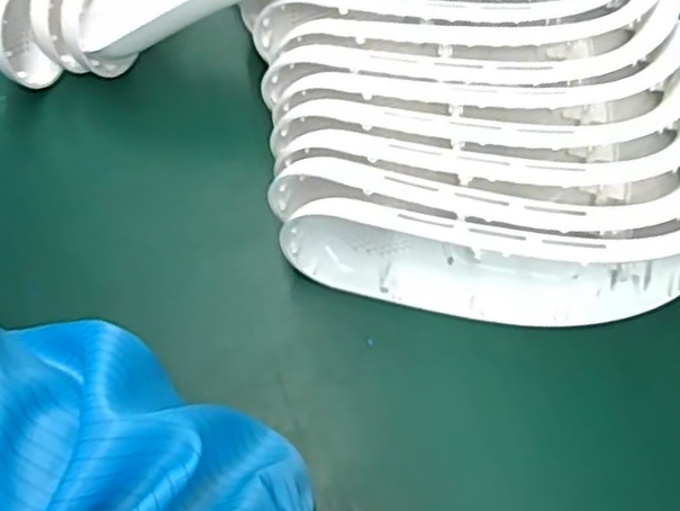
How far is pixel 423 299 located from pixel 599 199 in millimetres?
86

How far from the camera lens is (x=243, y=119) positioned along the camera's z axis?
39.5 cm

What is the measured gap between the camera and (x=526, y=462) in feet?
1.030

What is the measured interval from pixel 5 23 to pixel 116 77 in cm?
5.8

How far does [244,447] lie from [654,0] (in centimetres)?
28.0

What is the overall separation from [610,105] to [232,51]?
0.196 meters

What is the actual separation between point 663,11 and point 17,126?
321 mm

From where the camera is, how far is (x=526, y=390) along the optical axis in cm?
32.7

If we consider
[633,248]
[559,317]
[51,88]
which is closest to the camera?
[633,248]

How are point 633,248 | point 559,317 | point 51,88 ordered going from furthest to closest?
point 51,88 → point 559,317 → point 633,248

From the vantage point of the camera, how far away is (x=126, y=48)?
1.210 ft

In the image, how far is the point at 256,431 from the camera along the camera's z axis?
295mm

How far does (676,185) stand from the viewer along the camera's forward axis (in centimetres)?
32.1

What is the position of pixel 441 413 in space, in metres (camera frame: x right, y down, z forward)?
(0.043, 0.066, 0.325)

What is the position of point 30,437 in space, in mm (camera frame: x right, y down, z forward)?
(-98, 58, 252)

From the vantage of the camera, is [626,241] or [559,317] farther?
[559,317]

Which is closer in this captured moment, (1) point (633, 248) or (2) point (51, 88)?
(1) point (633, 248)

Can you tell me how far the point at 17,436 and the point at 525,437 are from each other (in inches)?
7.55

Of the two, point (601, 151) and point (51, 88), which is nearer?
point (601, 151)

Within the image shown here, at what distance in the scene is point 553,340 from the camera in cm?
33.5

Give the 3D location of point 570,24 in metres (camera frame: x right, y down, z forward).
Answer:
(0.107, -0.108, 0.357)

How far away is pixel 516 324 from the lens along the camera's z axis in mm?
339

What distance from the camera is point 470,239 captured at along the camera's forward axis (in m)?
0.303
